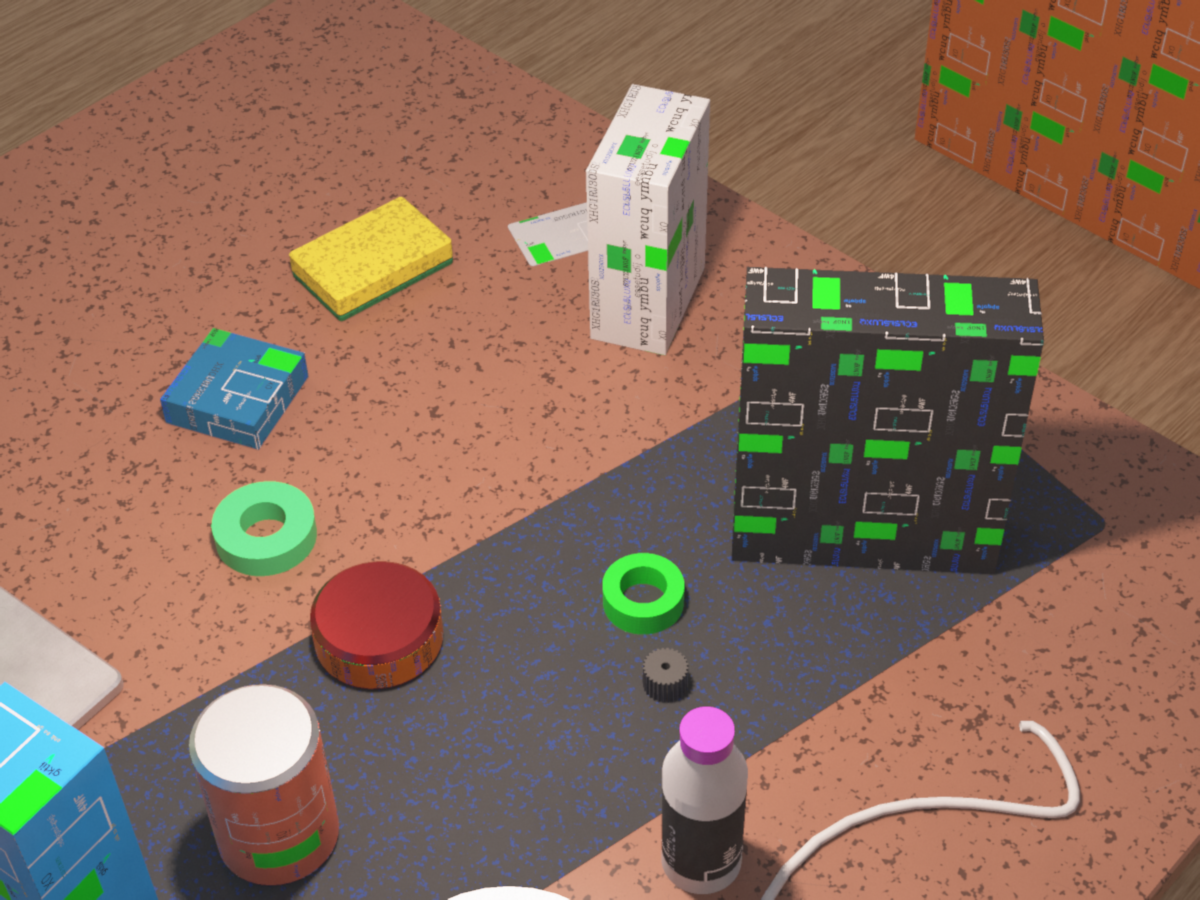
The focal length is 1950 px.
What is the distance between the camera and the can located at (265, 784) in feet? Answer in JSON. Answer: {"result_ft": 3.6}
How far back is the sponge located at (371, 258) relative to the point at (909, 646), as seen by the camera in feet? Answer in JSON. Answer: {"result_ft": 0.8}
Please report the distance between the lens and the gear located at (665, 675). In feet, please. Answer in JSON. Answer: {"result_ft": 4.1}
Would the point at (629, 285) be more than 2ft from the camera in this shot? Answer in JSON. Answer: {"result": true}
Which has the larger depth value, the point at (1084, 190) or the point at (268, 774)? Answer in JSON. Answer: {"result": "point at (1084, 190)"}
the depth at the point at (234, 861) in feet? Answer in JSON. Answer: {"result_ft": 3.8}
